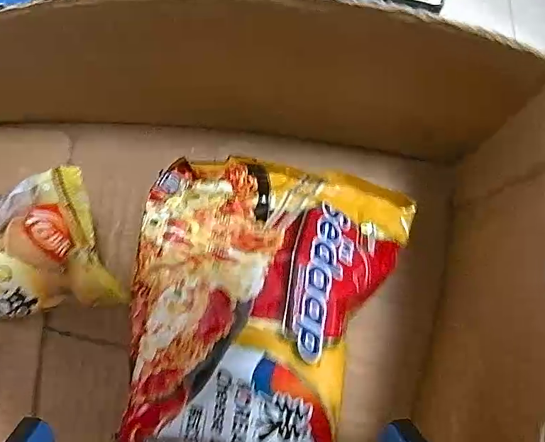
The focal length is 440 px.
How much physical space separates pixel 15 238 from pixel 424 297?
0.628 feet

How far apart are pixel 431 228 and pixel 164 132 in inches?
5.52

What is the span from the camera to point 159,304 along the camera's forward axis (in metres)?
0.165

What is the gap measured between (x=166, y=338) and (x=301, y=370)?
0.174 ft

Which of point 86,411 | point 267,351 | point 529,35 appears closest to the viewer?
point 267,351

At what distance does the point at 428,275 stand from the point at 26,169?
0.729 ft

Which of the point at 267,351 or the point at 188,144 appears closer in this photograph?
the point at 267,351

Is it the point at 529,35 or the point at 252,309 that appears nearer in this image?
the point at 252,309

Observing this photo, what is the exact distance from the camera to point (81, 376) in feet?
0.685

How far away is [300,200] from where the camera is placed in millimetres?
167

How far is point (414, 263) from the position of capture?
200 millimetres

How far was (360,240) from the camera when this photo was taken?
0.163 meters

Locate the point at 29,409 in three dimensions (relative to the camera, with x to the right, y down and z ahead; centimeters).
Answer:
(-14.1, 10.6, 20.8)

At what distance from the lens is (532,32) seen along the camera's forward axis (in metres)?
0.952

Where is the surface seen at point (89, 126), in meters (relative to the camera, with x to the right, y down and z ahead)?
(-0.098, -0.056, 0.223)

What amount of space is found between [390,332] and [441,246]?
4.8 cm

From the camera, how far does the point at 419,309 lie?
0.197 meters

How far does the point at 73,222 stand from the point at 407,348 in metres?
0.167

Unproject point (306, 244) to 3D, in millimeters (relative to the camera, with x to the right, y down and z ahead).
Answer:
(13, 9, 160)

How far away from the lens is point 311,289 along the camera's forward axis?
15.6 cm

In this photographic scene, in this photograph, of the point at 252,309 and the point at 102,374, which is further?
the point at 102,374

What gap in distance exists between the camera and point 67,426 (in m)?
0.205

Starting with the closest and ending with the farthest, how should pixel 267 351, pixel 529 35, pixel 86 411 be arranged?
1. pixel 267 351
2. pixel 86 411
3. pixel 529 35
